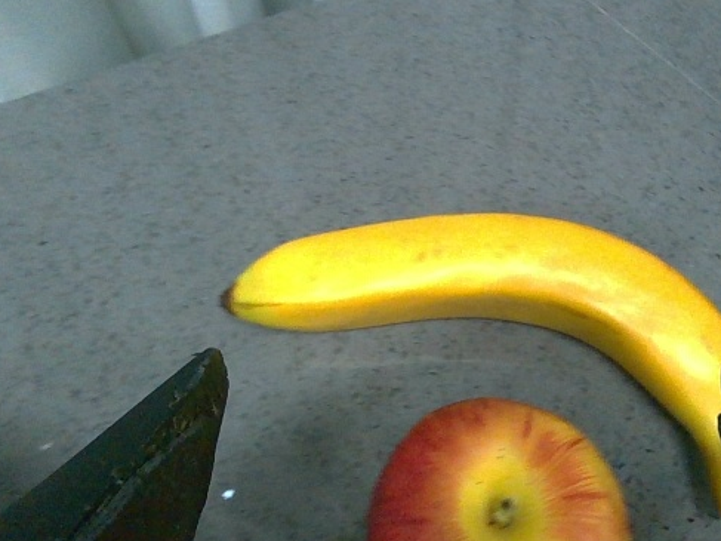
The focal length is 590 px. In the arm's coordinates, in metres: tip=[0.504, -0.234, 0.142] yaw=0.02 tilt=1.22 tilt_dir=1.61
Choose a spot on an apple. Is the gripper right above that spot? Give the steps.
Apple: pixel (493, 492)
Going straight down, the gripper lands at: (452, 460)
Gap right in the image: about 0.010 m
Gap up in the image: about -0.007 m
Image right, in the arm's axes = (cos(yaw), sin(yaw)) = (cos(0.02), sin(0.02)) = (1.000, 0.020)
Image up, in the arm's axes = (-sin(yaw), cos(yaw)) = (-0.020, 1.000)
Move = gap right * image right + gap up * image up = 0.010 * (1.000, 0.020) + (-0.007) * (-0.020, 1.000) = (0.010, -0.007) m
New position = tip + move = (0.504, -0.234) + (0.010, -0.007) = (0.514, -0.241) m
Length of the move = sqrt(0.010^2 + (-0.007)^2) = 0.012 m
Lined up (within 0.02 m)? 0.012 < 0.02, so yes
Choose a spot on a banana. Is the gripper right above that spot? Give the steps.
Banana: pixel (569, 277)
Going straight down, the gripper lands at: (452, 460)
Gap right in the image: about 0.043 m
Gap up in the image: about 0.069 m
Image right, in the arm's axes = (cos(yaw), sin(yaw)) = (cos(0.02), sin(0.02)) = (1.000, 0.020)
Image up, in the arm's axes = (-sin(yaw), cos(yaw)) = (-0.020, 1.000)
Move = gap right * image right + gap up * image up = 0.043 * (1.000, 0.020) + 0.069 * (-0.020, 1.000) = (0.042, 0.070) m
New position = tip + move = (0.504, -0.234) + (0.042, 0.070) = (0.546, -0.164) m
Length of the move = sqrt(0.042^2 + 0.070^2) = 0.082 m
Lined up (within 0.02 m)? 0.082 >= 0.02, so no
